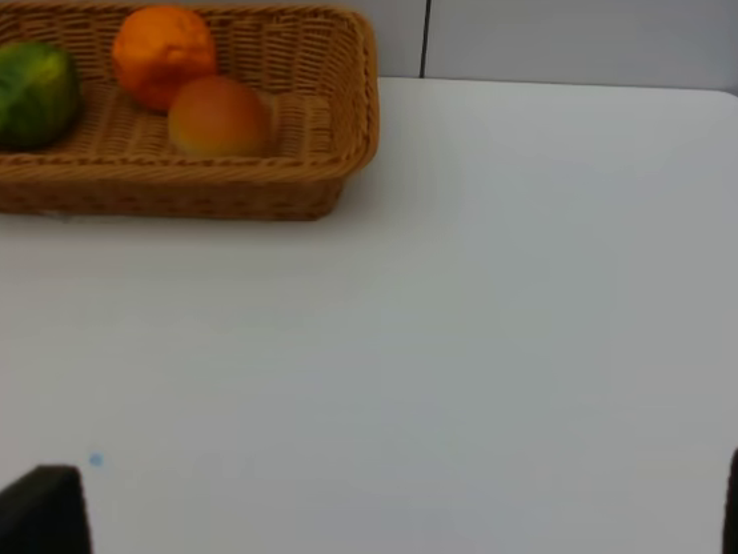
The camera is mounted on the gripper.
> Not the pixel distance, the real one: how far is pixel x=406, y=428 from pixel x=209, y=165?
19.4 cm
> Tell me the distance from the camera to pixel x=689, y=132.
61.6 cm
> How far back from the lens is pixel x=406, y=428?
43.3 cm
> Find the real distance, not the image one, between pixel x=313, y=314 and pixel x=357, y=75.
17.9 cm
> Which of these two is further from the camera: pixel x=374, y=464, pixel x=209, y=165?
pixel x=209, y=165
> When you look at this photo, can you tell me which of the two, pixel x=357, y=75 or pixel x=313, y=314, is positioned farther away from the camera that took it?
pixel x=357, y=75
> What's the distance between pixel x=678, y=273 and pixel x=689, y=132?
15.3 cm
